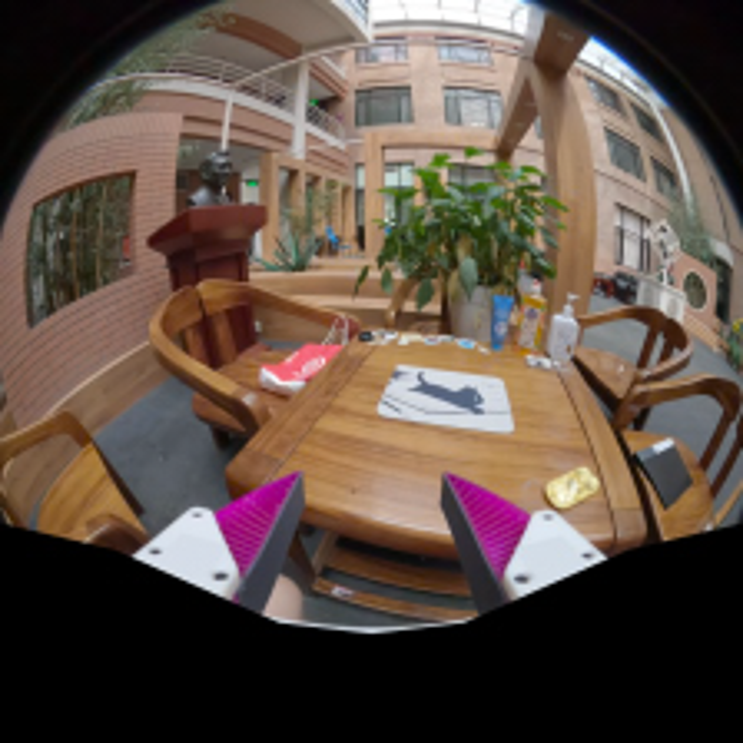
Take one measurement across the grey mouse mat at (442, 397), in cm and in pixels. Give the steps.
True size ≈ 25.7 cm
Endpoints: (387, 390), (509, 406)
Size in pixels = √((509 - 387)² + (406 - 390)²) = 123 px
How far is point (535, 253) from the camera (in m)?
0.880
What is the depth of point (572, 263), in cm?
143.1
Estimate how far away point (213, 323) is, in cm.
103.3
